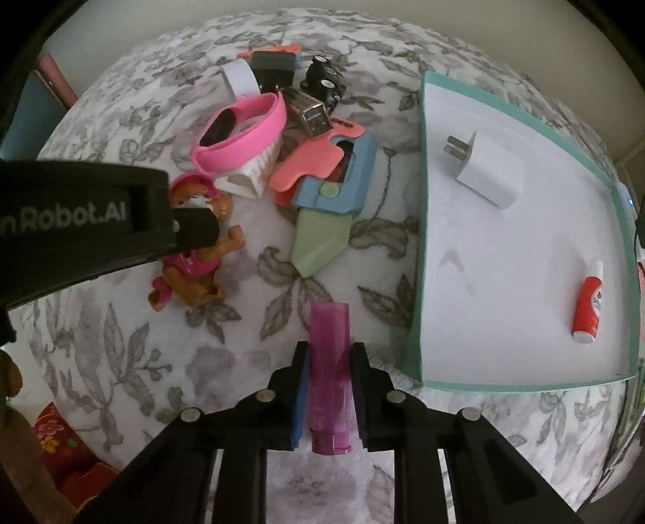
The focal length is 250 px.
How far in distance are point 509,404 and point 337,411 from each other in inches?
4.63

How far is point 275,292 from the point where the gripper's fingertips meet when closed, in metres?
0.044

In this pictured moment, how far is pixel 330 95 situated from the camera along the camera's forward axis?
0.437 ft

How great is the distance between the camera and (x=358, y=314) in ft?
0.432

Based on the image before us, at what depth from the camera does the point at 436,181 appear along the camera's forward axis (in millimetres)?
144

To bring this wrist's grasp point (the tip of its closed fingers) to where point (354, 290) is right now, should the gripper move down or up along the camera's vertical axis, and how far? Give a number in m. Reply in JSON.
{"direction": "up", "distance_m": 0.033}

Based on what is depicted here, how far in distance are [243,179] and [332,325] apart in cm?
9.6

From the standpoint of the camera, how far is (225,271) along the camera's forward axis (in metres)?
0.138

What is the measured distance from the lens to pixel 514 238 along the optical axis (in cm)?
13.6

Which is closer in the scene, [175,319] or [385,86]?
[175,319]

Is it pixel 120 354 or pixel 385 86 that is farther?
pixel 385 86

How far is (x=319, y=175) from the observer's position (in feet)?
0.420

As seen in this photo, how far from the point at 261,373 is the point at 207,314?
4.6cm

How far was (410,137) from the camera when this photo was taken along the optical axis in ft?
0.511

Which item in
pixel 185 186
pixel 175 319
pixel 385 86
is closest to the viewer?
pixel 185 186

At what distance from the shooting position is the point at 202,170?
0.116 meters

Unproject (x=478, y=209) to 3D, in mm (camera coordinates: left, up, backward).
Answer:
(-103, 51, -140)

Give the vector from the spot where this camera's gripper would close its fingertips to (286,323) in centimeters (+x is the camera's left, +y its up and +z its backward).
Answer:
(2.3, 1.5, -0.2)

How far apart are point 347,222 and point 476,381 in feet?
0.395

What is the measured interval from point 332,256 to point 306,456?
113mm

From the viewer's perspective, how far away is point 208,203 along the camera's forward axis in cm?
12.0

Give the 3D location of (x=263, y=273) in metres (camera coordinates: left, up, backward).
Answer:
(0.036, 0.006, -0.137)

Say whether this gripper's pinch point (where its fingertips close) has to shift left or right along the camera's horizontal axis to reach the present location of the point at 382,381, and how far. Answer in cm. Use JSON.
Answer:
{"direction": "right", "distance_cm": 2.0}

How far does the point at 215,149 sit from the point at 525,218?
21.2 centimetres

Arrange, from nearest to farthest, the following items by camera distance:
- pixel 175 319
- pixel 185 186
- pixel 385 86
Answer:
1. pixel 185 186
2. pixel 175 319
3. pixel 385 86

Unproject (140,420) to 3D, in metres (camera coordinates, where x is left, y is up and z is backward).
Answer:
(0.130, -0.096, -0.117)
